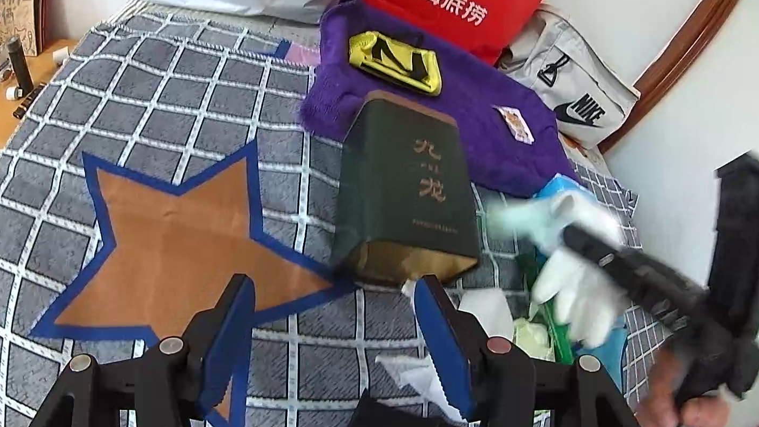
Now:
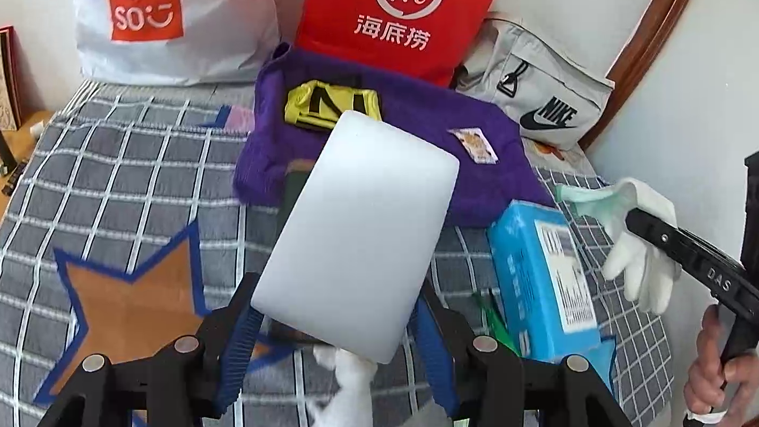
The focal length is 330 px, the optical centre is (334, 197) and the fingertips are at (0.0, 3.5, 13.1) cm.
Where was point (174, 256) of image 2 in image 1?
[228, 174]
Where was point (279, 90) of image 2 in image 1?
[344, 33]
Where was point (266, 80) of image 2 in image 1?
[332, 21]
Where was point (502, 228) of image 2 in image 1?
[543, 199]
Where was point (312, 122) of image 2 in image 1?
[376, 68]
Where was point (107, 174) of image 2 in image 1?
[155, 85]
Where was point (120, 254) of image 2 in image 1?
[165, 165]
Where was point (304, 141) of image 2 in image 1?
[368, 83]
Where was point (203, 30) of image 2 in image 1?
out of view
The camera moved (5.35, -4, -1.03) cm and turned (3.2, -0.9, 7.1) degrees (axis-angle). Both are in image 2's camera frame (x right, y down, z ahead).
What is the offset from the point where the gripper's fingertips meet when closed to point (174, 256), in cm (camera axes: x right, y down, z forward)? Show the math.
In image 1: (228, 174)
Lens distortion: too large to triangulate
Estimated depth ≈ 22.7 cm
Right of the camera ≈ -12.2 cm
Down from the camera ≈ 4.5 cm
From the fingertips = (right, down, depth) − fingertips = (-12.2, 4.5, 22.7) − (0.0, 3.5, 13.1) = (-12.2, 1.0, 9.6) cm
Would closing now pinch that exact spot? no
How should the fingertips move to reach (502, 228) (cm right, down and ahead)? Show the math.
In image 1: (543, 199)
Lens distortion: too large to triangulate
Estimated depth ≈ 30.1 cm
Right of the camera ≈ 16.8 cm
Down from the camera ≈ 3.1 cm
From the fingertips = (right, down, depth) − fingertips = (16.8, 3.1, 30.1) − (0.0, 3.5, 13.1) = (16.8, -0.4, 17.0) cm
Would closing now pinch that exact spot? no
